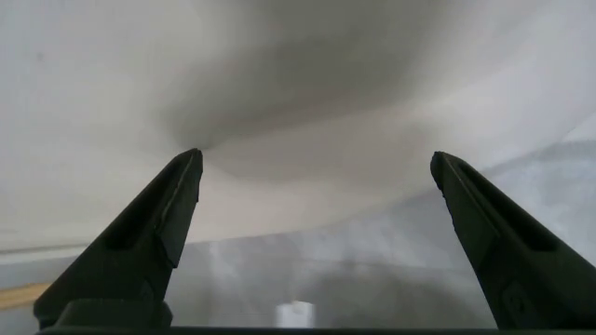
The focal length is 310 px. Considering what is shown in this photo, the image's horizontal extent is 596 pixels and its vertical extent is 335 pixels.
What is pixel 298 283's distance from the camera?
786 millimetres

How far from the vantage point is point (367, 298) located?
687 millimetres

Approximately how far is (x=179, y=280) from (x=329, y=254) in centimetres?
40.5

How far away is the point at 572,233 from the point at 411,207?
264mm

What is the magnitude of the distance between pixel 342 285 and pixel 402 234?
0.626ft

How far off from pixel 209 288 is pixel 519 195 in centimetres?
80.3

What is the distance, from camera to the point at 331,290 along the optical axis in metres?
0.736

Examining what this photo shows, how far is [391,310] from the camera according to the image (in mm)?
656

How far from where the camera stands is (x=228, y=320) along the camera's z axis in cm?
87.4

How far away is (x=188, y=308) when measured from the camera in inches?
32.83

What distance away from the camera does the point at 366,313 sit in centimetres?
68.3

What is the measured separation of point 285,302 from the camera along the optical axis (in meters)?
0.798

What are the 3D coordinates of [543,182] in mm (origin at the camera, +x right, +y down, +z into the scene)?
(440, 29, 543)

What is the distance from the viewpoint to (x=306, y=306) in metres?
0.764

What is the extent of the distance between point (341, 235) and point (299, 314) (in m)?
0.233

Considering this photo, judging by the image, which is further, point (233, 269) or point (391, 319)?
point (233, 269)

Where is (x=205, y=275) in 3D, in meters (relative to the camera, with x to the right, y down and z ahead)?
(-0.266, 0.318, 0.886)

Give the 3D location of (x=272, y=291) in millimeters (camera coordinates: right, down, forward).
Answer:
(-67, 338, 824)

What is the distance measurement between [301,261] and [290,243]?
0.057 meters
